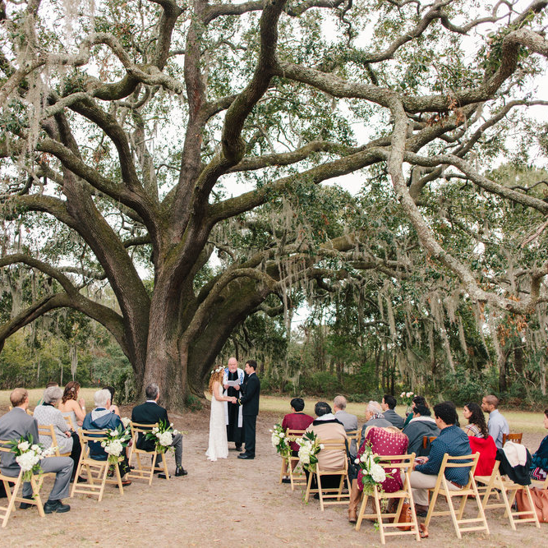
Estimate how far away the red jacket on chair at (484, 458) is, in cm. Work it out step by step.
Edges: (481, 437), (488, 475)
True size ≈ 35.2 cm
Apparent size = √((488 - 481)² + (475 - 437)²) = 39 px
Focal length ≈ 550 px
Depth = focal length · true size / apparent size = 550 · 35.2 / 39 = 496.4 cm
